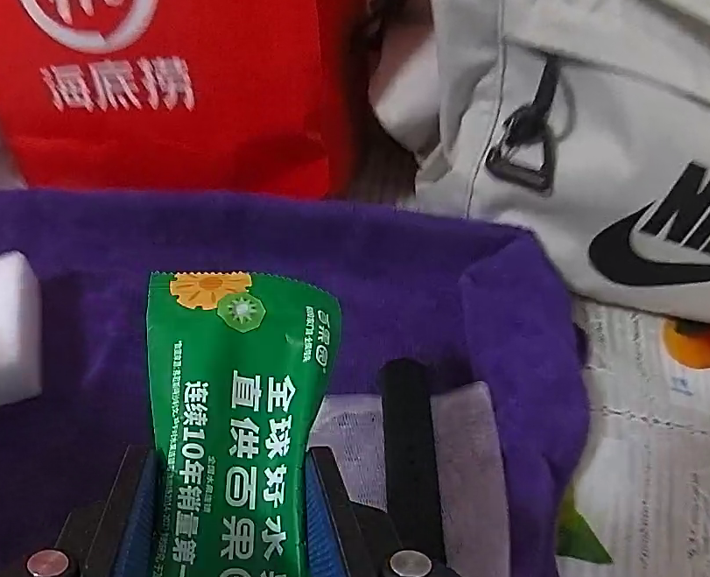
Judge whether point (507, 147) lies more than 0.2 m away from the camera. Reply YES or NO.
YES
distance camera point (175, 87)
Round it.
0.25 m
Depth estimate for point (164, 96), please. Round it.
0.25 m
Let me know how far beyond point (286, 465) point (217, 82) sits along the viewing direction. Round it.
0.13 m
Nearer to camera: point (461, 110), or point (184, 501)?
point (184, 501)
